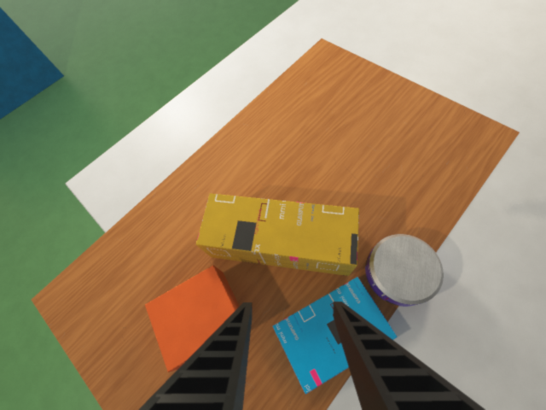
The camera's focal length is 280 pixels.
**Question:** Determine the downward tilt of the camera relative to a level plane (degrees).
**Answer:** 65

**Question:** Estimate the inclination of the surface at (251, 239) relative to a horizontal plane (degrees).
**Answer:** 0

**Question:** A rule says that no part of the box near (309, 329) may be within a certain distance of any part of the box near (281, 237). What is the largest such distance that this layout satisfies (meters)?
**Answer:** 0.007

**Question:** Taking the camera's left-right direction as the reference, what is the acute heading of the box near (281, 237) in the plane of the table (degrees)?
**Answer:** 9

